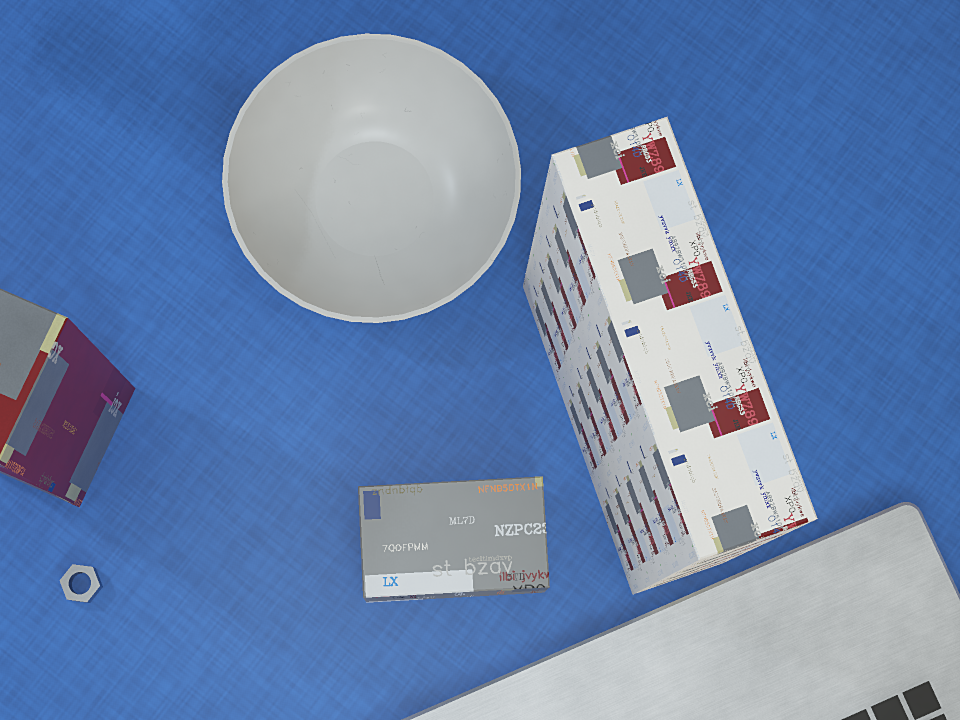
Prompt: Between the nut at x=70, y=577 and the box at x=657, y=361, what's closest to the camera?
Response: The box.

Prompt: The bowl at x=371, y=178 — depth? Use cm.
Response: 110.5 cm or so.

Prompt: Tell me how far into the scene pixel x=277, y=490 sits, measured from the camera. Use cm.
Response: It's about 107.7 cm away.

Prompt: Pixel x=910, y=706 is how far from the camera? Use cm.
Response: The camera is 105.2 cm from pixel x=910, y=706.

Prompt: What's the camera's distance to pixel x=493, y=1? Use cm.
Response: 112.9 cm.

Prompt: how far away is pixel x=883, y=489 from the camera in this shot
Use cm.
Response: The depth is 108.5 cm.

Prompt: Compute the norm of the vector from pixel x=449, y=97 to pixel x=493, y=1. Use cm.
Response: Roughly 7.7 cm in a straight line.

